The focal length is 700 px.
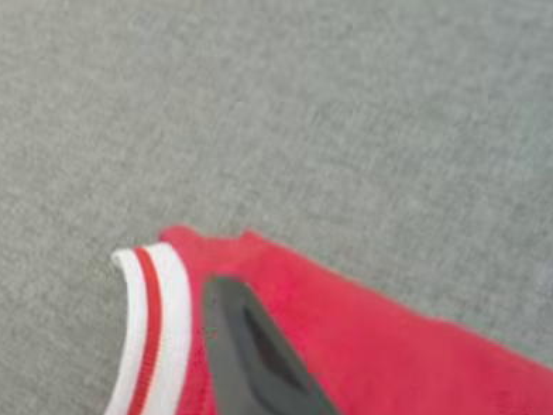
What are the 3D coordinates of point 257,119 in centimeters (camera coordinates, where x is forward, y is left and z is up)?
(22.0, 0.6, 2.6)

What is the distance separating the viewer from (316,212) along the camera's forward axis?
0.676 feet

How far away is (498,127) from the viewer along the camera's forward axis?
0.721 feet

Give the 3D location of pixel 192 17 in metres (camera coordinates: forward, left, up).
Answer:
(0.239, 0.027, 0.063)

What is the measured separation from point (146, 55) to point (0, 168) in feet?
0.20

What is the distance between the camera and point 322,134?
0.22 meters

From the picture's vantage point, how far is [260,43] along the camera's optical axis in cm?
23.4

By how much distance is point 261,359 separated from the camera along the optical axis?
0.09 meters

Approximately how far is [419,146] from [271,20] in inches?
2.46

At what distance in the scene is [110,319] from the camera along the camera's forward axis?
19.1 centimetres

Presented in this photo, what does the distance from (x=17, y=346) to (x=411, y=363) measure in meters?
0.10

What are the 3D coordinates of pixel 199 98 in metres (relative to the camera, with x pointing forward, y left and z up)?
(0.224, 0.023, 0.034)

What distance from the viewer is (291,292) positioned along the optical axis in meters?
0.17

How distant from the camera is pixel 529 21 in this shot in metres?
0.24

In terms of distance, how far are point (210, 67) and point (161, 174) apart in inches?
1.61

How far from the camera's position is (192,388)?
0.499ft

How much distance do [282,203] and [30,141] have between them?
0.08 metres
